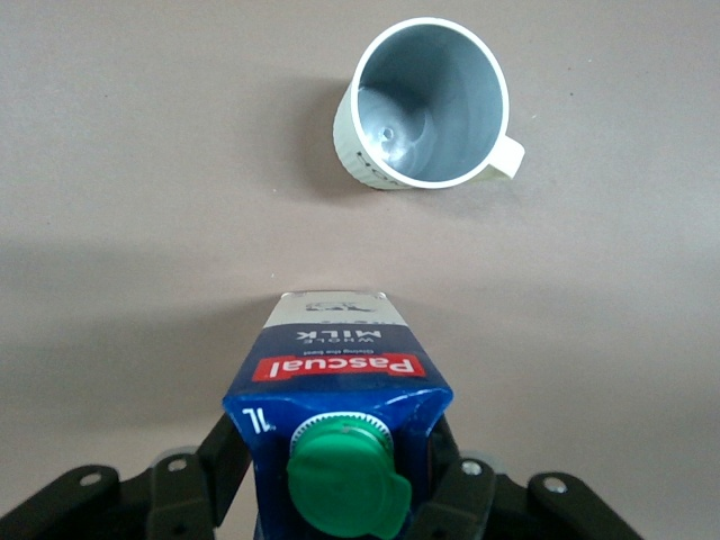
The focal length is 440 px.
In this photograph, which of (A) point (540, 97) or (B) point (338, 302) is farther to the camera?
(A) point (540, 97)

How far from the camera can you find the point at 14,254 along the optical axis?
272 millimetres

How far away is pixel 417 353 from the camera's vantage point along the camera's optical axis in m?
0.151

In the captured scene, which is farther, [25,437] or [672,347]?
[672,347]

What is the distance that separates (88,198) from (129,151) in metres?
0.040

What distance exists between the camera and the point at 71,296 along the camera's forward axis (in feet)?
0.922

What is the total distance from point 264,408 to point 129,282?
216mm

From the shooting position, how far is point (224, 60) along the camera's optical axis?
0.278 m

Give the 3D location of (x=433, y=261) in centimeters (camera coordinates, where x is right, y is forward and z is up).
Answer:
(5.2, 32.3, 1.0)

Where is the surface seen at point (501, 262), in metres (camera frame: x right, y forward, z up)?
(0.105, 0.333, 0.009)

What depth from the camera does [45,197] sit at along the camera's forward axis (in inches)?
10.64

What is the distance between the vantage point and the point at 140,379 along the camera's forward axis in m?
0.297

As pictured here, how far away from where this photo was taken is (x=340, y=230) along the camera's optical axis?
307 mm

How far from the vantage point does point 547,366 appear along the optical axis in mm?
354

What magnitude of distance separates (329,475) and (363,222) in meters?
0.216

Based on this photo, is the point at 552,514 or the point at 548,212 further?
the point at 548,212

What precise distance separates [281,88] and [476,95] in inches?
5.03

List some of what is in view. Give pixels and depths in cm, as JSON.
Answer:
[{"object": "green cap", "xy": [342, 475], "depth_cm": 11.3}]
